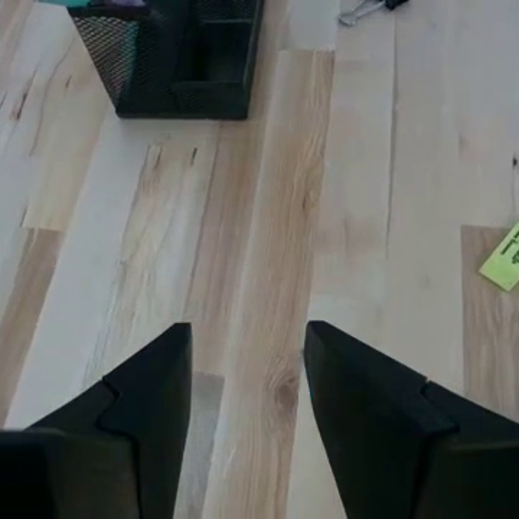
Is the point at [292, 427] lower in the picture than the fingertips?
yes
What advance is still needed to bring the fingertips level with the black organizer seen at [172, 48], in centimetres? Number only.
25.8
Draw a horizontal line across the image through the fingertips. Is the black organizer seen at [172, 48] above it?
yes
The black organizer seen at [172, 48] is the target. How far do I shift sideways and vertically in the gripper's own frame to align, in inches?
left 1.4; up 3.4
